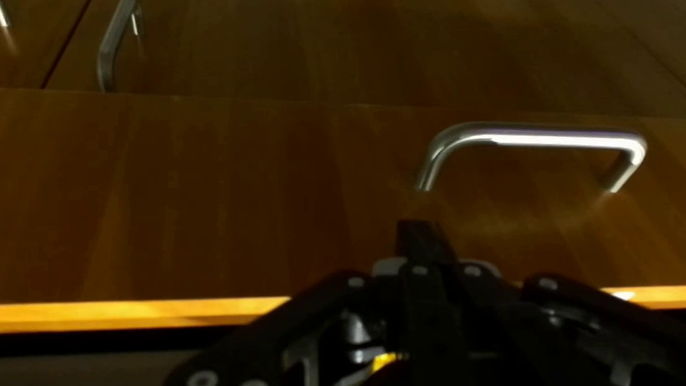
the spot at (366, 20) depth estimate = 438 millimeters.
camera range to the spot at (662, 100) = 397 millimeters.
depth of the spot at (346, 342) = 120 millimeters.
